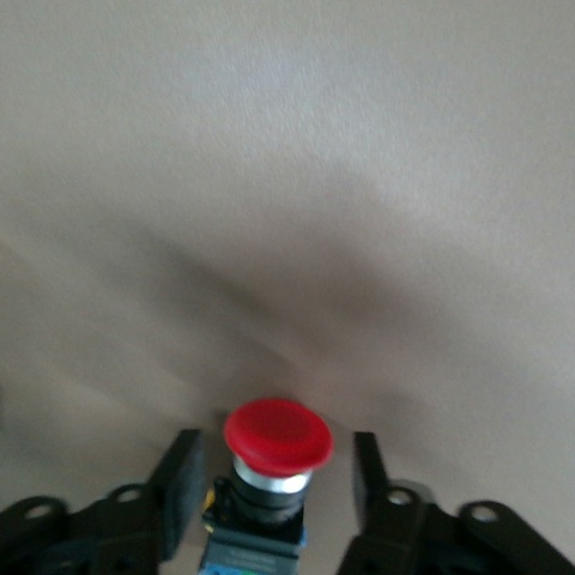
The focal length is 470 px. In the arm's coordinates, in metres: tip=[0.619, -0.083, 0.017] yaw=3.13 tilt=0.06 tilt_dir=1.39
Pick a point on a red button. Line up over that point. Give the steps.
Red button: pixel (279, 437)
Spot straight below the gripper: (280, 458)
Offset right in the picture ≈ 0.000 m
Offset up in the picture ≈ 0.006 m
Picture right, in the arm's axes = (cos(yaw), sin(yaw)) = (cos(3.13), sin(3.13)) = (-1.000, 0.012)
Picture up, in the arm's axes = (-sin(yaw), cos(yaw)) = (-0.012, -1.000)
Move = offset right × picture right + offset up × picture up = 0.000 × (-1.000, 0.012) + 0.006 × (-0.012, -1.000) = (0.000, -0.006) m
New position = tip + move = (0.619, -0.083) + (0.000, -0.006) = (0.619, -0.089) m
Length of the move = √(0.000² + (-0.006)²) = 0.006 m
Lined up already (within 0.02 m)? 0.006 < 0.02, so yes
